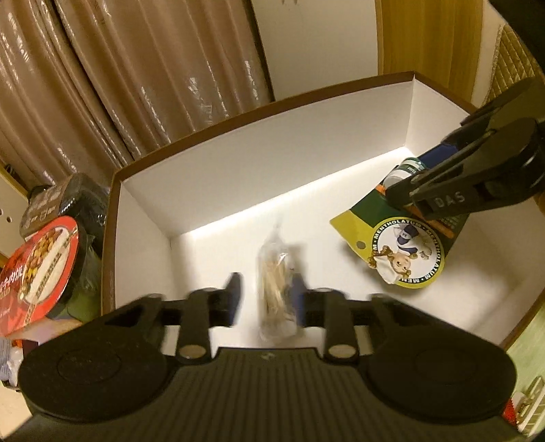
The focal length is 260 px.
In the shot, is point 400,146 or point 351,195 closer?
point 351,195

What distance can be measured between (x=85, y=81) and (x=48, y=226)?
1026 millimetres

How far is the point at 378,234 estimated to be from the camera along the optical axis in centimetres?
18.4

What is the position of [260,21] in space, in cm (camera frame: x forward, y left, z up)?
(86.6, 5.0, 87.2)

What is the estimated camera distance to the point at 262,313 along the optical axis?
0.221 m

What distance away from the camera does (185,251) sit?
0.912 ft

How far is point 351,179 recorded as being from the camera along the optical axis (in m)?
0.296

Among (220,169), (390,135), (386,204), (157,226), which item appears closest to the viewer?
(386,204)

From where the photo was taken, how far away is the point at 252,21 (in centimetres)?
89.9

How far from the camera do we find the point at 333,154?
277 millimetres

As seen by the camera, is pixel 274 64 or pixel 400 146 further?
pixel 274 64

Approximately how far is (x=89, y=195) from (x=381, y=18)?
0.600 metres

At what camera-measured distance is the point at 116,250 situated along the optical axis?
16.1cm

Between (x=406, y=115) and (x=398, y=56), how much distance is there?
1.043 ft

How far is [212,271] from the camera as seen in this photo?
0.850 feet

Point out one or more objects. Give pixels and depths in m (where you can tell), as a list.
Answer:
- red-lidded food bowl (39, 268)
- white-lined cardboard box (259, 159): 0.249 m
- card (399, 248): 0.174 m
- dark container (67, 199): 0.246 m

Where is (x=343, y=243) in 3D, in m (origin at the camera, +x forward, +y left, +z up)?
(0.248, -0.071, -0.022)

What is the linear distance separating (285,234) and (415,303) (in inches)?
5.84
